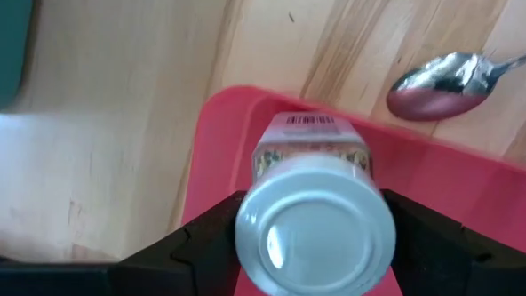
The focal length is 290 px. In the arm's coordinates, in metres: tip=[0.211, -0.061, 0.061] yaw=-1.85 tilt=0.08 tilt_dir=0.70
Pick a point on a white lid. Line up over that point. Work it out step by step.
White lid: pixel (266, 254)
Spot straight below the gripper: (313, 201)
Gap right in the image ~ -0.014 m
Gap up in the image ~ 0.000 m
Image right, in the arm's axes = (cos(yaw), sin(yaw)) = (cos(-1.85), sin(-1.85)) = (-0.276, -0.961)
Image up, in the arm's axes = (-sin(yaw), cos(yaw)) = (0.961, -0.276)
Move = gap right * image right + gap up * image up = -0.014 * (-0.276, -0.961) + 0.000 * (0.961, -0.276) = (0.004, 0.013) m
New position = tip + move = (0.211, -0.061) + (0.004, 0.013) = (0.215, -0.048) m
Distance to move = sqrt(0.004**2 + 0.013**2) = 0.014 m
Already lined up (within 0.02 m)? 0.014 < 0.02, so yes
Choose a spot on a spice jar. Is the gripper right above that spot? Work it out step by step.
Spice jar: pixel (313, 166)
Spot straight below the gripper: (313, 201)
Gap right in the image ~ -0.002 m
Gap up in the image ~ 0.023 m
Image right, in the arm's axes = (cos(yaw), sin(yaw)) = (cos(-1.85), sin(-1.85)) = (-0.276, -0.961)
Image up, in the arm's axes = (-sin(yaw), cos(yaw)) = (0.961, -0.276)
Move = gap right * image right + gap up * image up = -0.002 * (-0.276, -0.961) + 0.023 * (0.961, -0.276) = (0.023, -0.004) m
New position = tip + move = (0.211, -0.061) + (0.023, -0.004) = (0.234, -0.065) m
Distance to move = sqrt(0.023**2 + (-0.004)**2) = 0.023 m
Lined up (within 0.02 m)? 0.023 >= 0.02, so no
